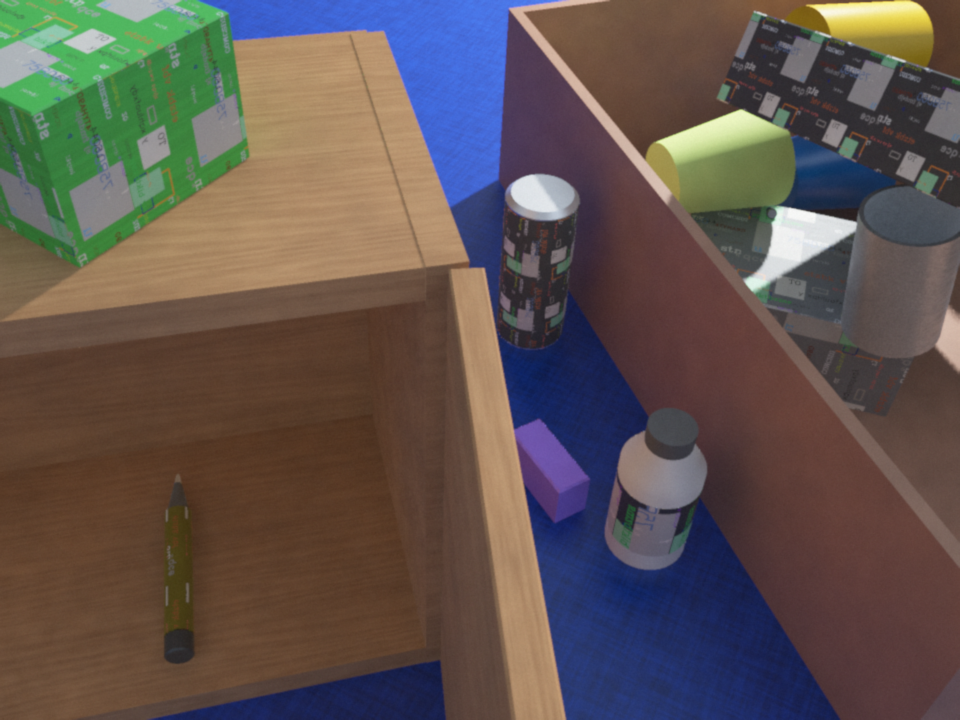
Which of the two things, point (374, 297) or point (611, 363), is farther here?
point (611, 363)

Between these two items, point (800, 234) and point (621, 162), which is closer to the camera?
point (621, 162)

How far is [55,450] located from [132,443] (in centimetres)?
4.8

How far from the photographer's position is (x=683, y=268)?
64.9 cm

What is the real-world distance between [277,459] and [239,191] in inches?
12.00

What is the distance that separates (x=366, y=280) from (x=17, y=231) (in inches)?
5.39

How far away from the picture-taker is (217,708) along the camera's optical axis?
0.58 meters

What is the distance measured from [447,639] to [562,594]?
0.14 metres

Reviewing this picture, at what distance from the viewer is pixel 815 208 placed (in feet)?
2.96

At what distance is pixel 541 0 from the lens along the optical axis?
1.23 meters

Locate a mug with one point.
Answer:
(901, 274)

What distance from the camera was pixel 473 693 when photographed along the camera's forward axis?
0.38m

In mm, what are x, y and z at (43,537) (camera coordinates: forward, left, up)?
(635, 274, -112)

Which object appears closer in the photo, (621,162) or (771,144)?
(621,162)

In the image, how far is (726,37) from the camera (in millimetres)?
925

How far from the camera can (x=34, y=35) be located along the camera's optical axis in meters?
0.37

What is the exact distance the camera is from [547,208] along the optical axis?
0.70m

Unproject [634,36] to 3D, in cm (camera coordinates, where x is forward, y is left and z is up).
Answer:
(88.9, -13.6, 28.5)

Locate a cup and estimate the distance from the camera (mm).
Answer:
[726, 164], 748 mm
